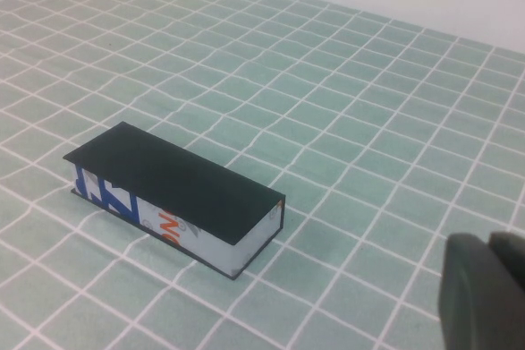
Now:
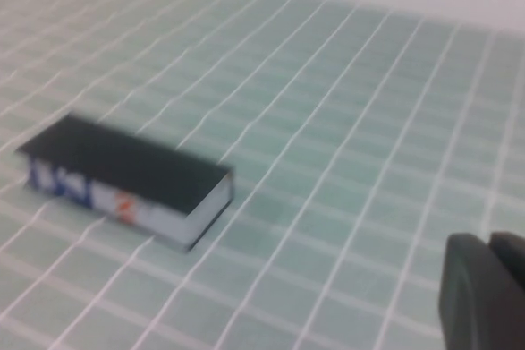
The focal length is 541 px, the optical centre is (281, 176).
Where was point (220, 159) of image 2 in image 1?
[271, 182]
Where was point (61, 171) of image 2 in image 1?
[106, 184]
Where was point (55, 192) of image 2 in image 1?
[99, 204]
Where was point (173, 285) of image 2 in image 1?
[216, 316]
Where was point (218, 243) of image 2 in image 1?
[265, 275]
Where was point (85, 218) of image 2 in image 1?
[128, 235]
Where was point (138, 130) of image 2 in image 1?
[188, 144]
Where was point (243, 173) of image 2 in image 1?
[295, 200]
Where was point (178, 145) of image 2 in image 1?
[228, 163]
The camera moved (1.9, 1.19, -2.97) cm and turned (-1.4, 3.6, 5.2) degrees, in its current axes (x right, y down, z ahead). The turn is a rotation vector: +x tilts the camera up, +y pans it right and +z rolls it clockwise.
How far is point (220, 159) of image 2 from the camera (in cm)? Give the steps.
Match in image 1: (271, 182)
Lens distortion: small
Corrected for the turn = (271, 182) rotated by (1.4, -3.6, -5.2) degrees = (237, 171)
Disparity in x = 237 - 220 = 17 px
Pixels from centre = 237 - 281 = -44 px
Depth = (focal length × move right - pixels from centre × move ahead) / disparity = (541 × 1.9 - (-44) × (-2.97)) / 17 = (1027.9 - 130.68) / 17 = 897.22 / 17 = 52.8 cm
